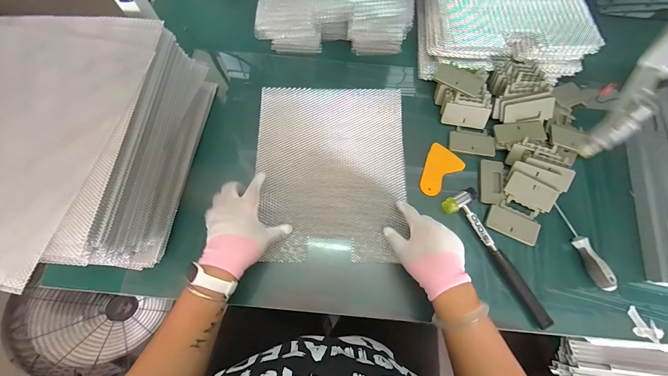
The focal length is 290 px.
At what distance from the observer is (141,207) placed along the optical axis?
0.412 meters

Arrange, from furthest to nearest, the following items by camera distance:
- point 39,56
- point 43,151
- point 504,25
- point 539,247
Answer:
1. point 539,247
2. point 504,25
3. point 39,56
4. point 43,151

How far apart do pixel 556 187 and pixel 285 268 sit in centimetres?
52.8

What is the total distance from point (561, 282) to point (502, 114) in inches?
16.08

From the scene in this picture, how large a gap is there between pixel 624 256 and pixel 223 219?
708 mm

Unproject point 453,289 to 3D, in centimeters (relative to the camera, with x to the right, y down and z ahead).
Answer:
(16.0, 13.6, 38.5)

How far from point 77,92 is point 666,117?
0.934 meters

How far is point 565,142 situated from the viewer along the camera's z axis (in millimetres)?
542

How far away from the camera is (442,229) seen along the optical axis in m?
0.435

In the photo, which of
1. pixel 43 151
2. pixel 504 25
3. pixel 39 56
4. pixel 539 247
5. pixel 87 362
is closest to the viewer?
pixel 43 151

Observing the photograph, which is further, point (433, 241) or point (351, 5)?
point (351, 5)

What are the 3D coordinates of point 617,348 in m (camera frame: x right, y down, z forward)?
(0.546, 0.310, 0.553)

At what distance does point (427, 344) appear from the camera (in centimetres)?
62.5

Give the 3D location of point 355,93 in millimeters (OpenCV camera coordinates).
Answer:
(43, -189, 571)

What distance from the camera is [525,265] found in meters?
0.758

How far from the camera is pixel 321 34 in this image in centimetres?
61.0

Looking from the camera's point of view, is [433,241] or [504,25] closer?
[433,241]

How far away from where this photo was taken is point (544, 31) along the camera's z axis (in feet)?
1.751

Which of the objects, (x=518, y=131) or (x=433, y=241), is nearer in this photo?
(x=433, y=241)

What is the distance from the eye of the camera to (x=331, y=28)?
60.6 cm

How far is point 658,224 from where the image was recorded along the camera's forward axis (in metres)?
0.479

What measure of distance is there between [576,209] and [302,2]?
27.91 inches

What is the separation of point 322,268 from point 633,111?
482 millimetres
